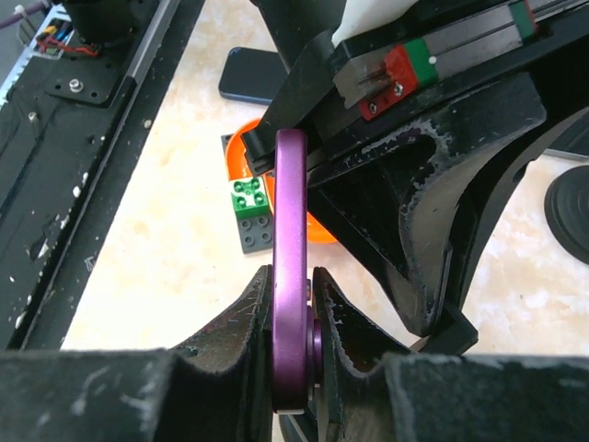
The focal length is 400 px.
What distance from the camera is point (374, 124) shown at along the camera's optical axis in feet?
0.261

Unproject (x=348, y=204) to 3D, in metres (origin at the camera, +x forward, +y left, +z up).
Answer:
(0.141, -0.019, 0.006)

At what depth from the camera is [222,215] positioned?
392 mm

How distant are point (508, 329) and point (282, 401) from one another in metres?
0.344

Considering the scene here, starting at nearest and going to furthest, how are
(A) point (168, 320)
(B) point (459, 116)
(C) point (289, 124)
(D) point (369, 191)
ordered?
(B) point (459, 116) → (C) point (289, 124) → (D) point (369, 191) → (A) point (168, 320)

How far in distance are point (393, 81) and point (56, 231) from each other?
1.297ft

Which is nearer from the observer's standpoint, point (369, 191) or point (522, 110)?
point (522, 110)

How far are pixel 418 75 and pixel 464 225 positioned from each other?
7.4cm

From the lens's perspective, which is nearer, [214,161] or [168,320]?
[168,320]

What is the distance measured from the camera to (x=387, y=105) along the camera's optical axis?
72 millimetres

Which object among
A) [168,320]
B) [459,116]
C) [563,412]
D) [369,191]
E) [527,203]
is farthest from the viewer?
[527,203]

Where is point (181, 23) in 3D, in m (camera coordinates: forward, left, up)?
(0.489, 0.137, 0.241)

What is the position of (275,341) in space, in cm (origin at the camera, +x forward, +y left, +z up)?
(8.4, 0.4, -2.5)

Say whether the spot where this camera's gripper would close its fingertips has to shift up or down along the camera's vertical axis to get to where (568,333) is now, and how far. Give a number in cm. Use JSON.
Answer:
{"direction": "down", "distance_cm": 8.3}

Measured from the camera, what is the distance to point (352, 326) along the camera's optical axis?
0.090 metres

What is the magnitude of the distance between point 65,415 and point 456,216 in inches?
4.70

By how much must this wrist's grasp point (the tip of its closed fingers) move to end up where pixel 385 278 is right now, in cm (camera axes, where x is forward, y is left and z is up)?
(1.0, -3.5, -0.2)

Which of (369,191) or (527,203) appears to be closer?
(369,191)

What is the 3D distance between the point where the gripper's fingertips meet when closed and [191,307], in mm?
236

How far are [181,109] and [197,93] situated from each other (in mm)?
26

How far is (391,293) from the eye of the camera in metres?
0.161

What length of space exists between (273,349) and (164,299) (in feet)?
0.992

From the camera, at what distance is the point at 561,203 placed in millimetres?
389

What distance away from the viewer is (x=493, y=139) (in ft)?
0.218

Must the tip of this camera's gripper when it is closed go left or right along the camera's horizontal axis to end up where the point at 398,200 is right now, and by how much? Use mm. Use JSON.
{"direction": "right", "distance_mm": 25}

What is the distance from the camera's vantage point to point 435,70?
2.55 inches

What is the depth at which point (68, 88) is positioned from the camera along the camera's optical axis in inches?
16.92
